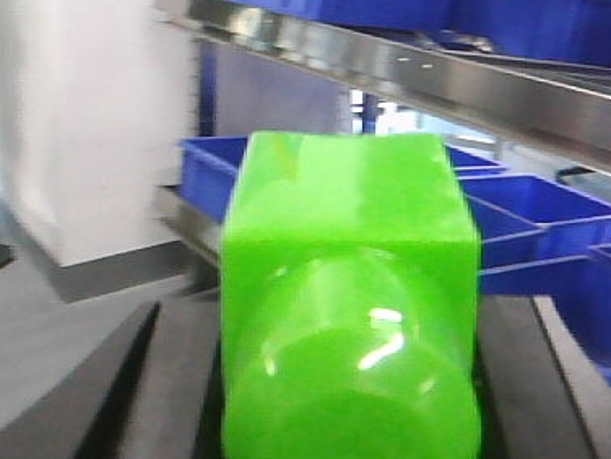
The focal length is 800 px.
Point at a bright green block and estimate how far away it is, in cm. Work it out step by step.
Location: (350, 243)
Endpoints: (221, 340), (475, 340)
Span in pixels = 475 - 221 = 254 px
Actual span ~ 2.9 cm
Distance = focal length * actual span / span in pixels = 800 * 2.9 / 254 = 9.1 cm
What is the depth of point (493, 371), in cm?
9.7
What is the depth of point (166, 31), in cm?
203.1
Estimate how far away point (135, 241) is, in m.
2.149
